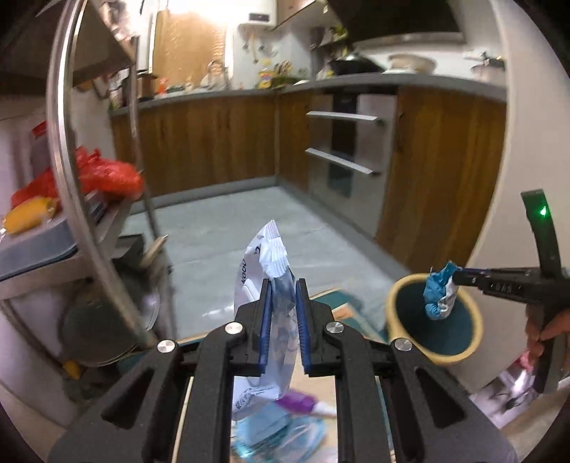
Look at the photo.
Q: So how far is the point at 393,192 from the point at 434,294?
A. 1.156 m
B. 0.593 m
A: B
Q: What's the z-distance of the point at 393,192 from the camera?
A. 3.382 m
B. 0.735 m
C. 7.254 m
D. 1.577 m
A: B
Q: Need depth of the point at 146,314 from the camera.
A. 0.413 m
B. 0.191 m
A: A
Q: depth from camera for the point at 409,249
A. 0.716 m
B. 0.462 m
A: A
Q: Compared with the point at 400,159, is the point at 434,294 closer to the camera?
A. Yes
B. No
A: A
